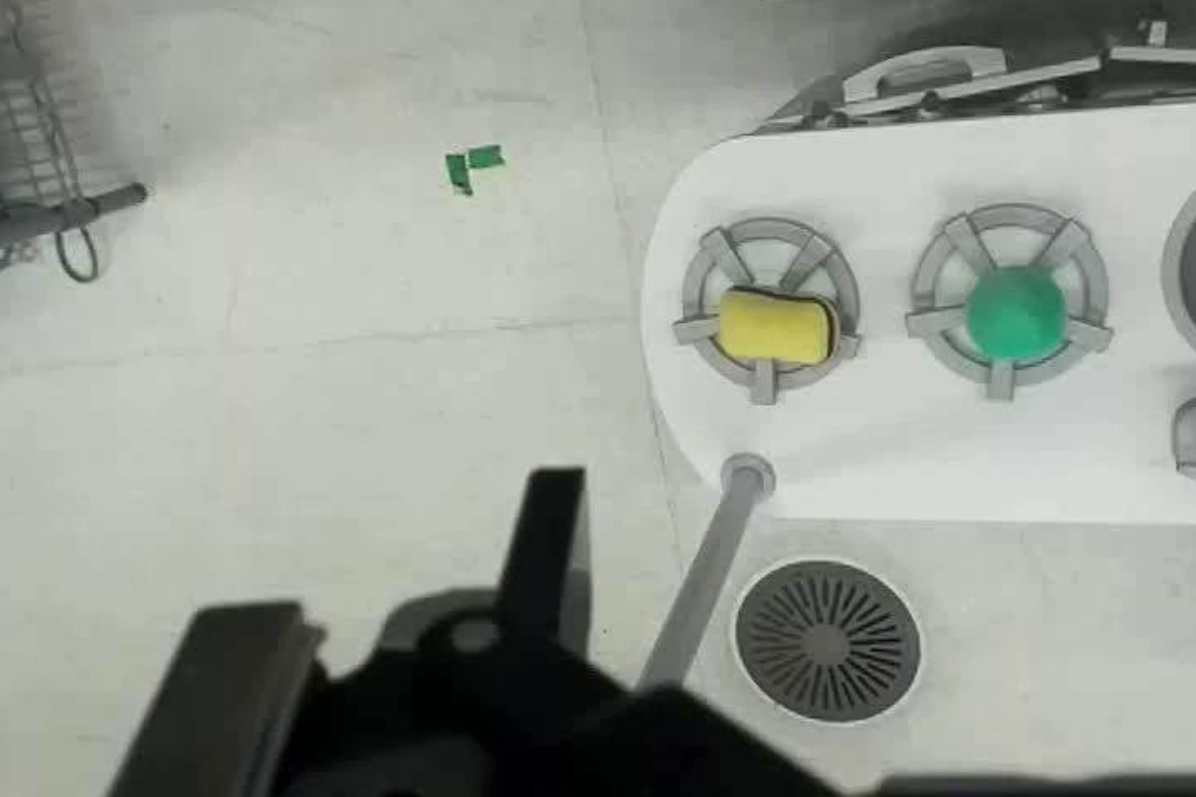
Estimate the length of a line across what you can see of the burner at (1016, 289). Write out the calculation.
Real size ≈ 13.3 cm
Edges: (921, 337), (1094, 251)
Size in the image = sqrt((1094 - 921)^2 + (337 - 251)^2) = 193 px
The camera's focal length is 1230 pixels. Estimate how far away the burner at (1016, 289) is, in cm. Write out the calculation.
Distance from the camera = focal length * real size / size in the image = 1230 * 13.3 / 193 = 84.8 cm
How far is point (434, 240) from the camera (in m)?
1.499
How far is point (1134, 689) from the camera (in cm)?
146.8
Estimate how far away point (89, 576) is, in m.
1.834
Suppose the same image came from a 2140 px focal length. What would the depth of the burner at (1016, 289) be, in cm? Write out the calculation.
Distance from the camera = focal length * real size / size in the image = 2140 * 13.3 / 193 = 147.5 cm
